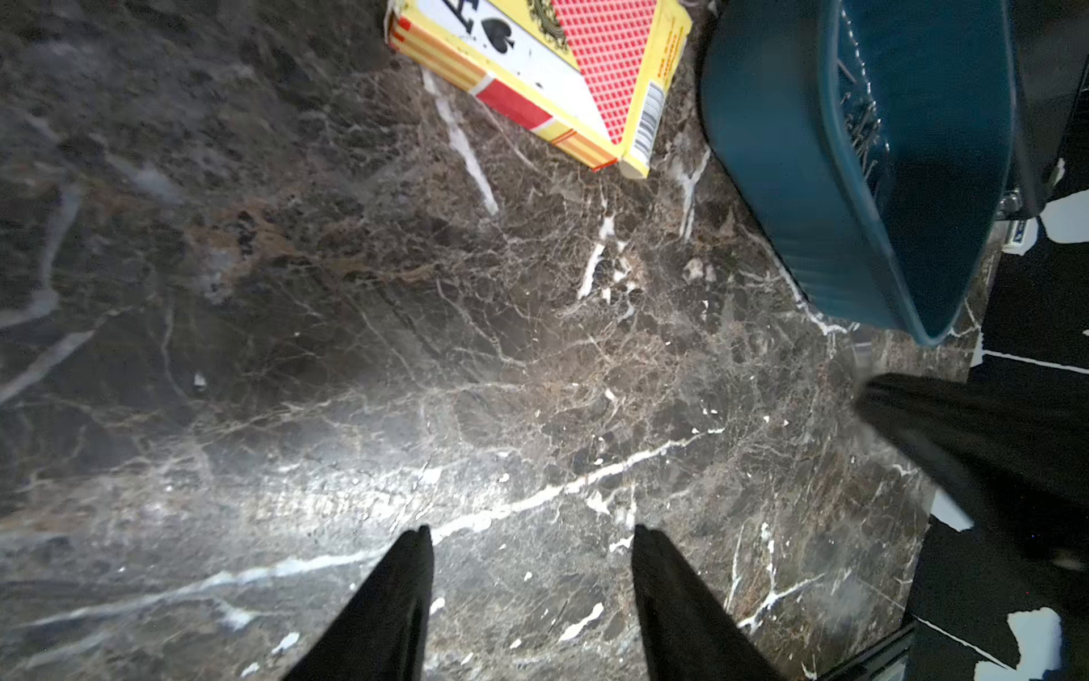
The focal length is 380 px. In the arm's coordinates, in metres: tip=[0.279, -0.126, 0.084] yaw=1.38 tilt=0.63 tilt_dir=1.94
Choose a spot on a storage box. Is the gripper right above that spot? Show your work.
Storage box: at (569, 64)
Where the gripper would land: (445, 442)
Gap right in the picture: about 0.043 m
Gap up in the picture: about 0.132 m
Picture right, in the arm's axes = (cos(yaw), sin(yaw)) = (cos(1.38), sin(1.38)) = (0.190, 0.982)
Picture up, in the arm's axes = (-sin(yaw), cos(yaw)) = (-0.982, 0.190)
Move = gap right * picture right + gap up * picture up = 0.043 * (0.190, 0.982) + 0.132 * (-0.982, 0.190) = (-0.121, 0.067) m
New position = tip + move = (0.279, -0.126) + (-0.121, 0.067) = (0.158, -0.059) m
Length of the move = sqrt((-0.121)^2 + 0.067^2) = 0.138 m
Lined up (within 0.02 m)? 0.138 >= 0.02, so no
